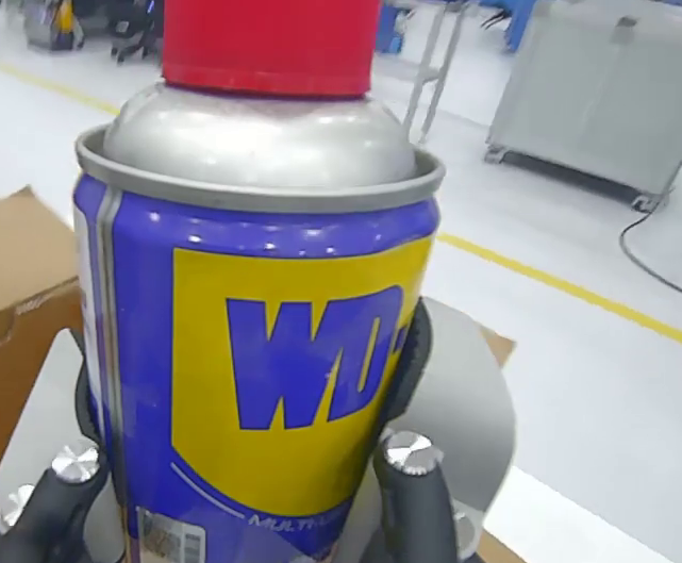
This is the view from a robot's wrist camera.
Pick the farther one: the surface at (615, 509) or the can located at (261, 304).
surface at (615, 509)
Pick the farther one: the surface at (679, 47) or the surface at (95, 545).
surface at (679, 47)
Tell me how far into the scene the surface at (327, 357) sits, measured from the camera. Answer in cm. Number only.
7.7
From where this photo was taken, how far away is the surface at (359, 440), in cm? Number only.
9.0
